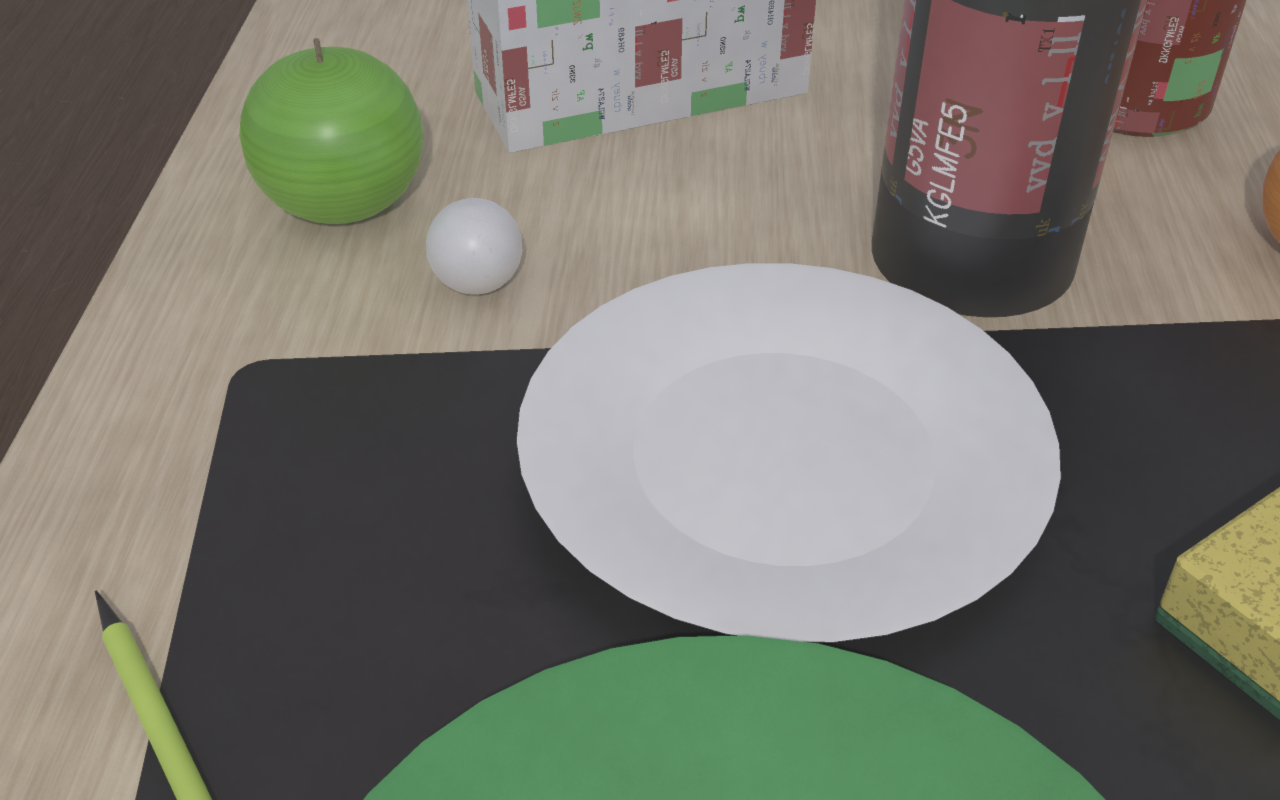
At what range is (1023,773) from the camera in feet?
1.321

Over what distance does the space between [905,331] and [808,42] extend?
0.669ft

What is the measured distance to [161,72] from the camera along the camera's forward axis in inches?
79.31

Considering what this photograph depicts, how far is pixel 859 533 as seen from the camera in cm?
49.2

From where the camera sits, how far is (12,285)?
1657 millimetres

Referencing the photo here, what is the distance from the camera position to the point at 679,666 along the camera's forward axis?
1.408 ft

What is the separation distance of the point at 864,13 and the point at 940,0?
0.906 ft

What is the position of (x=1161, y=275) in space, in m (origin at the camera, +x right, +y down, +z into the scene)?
(0.223, -0.053, 0.608)

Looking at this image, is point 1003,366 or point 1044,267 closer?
point 1003,366

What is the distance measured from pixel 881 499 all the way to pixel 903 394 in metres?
0.056

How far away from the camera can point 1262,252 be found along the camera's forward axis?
0.620 m

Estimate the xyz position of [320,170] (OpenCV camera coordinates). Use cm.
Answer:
(-13.3, -9.5, 58.9)

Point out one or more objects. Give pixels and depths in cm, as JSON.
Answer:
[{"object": "plate", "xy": [788, 452], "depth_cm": 52.1}]

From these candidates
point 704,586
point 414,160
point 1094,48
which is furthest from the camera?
point 414,160

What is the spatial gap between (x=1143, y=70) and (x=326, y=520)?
16.78 inches

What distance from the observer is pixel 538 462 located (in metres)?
0.501

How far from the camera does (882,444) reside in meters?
0.525
